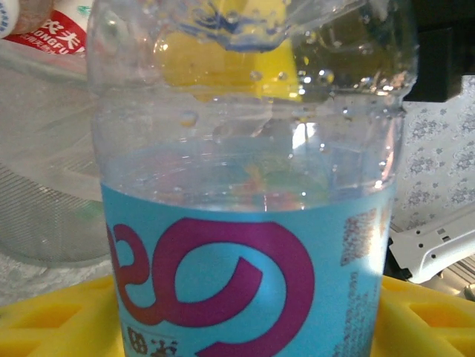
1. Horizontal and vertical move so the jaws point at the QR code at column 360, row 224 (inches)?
right: 0.9 inches, up: 1.5 inches
